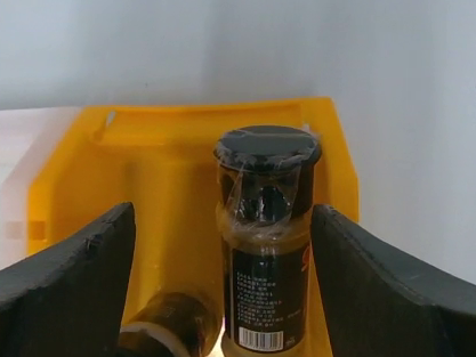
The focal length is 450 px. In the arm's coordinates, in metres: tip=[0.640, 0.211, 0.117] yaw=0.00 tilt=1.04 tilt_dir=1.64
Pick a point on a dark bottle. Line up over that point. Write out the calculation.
Dark bottle: at (267, 162)
Spot straight below the gripper: (226, 214)
Offset right in the picture: about 0.015 m
Offset up in the picture: about 0.017 m
Picture right, in the arm's axes = (cos(yaw), sin(yaw)) = (cos(0.00), sin(0.00)) = (1.000, 0.000)
Picture up, in the arm's axes = (-sin(yaw), cos(yaw)) = (0.000, 1.000)
Move = offset right * picture right + offset up * picture up = 0.015 * (1.000, 0.000) + 0.017 * (0.000, 1.000) = (0.015, 0.017) m
Goal = tip + move = (0.640, 0.211) + (0.015, 0.017) = (0.655, 0.228) m
Length of the move = sqrt(0.015^2 + 0.017^2) = 0.023 m
Lined up before the move (within 0.02 m)? 0.023 >= 0.02, so no
